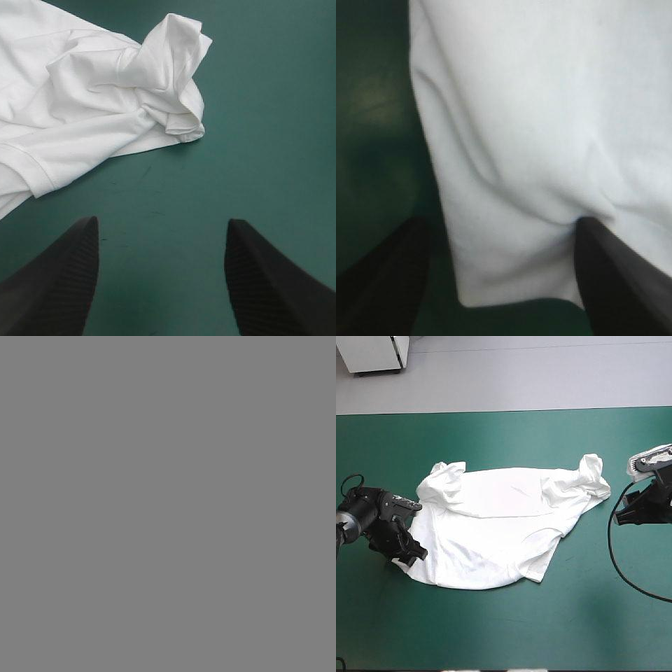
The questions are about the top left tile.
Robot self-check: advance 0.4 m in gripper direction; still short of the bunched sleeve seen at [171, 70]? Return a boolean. false
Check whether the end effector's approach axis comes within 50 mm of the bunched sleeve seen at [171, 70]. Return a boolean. true
